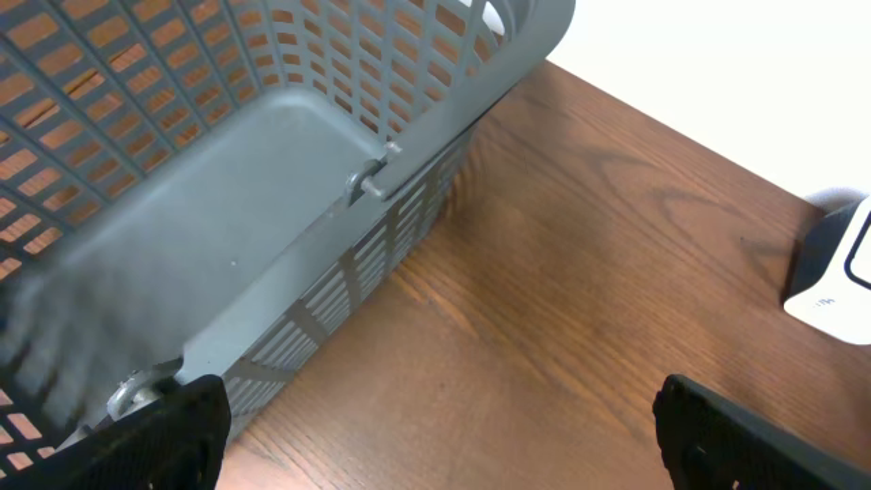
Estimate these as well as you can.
Sideways adjustment for the grey basket at 264,117? Use mm.
left by 184 mm
Camera-to-grey basket at 264,117 range? Use mm.
approximately 462 mm
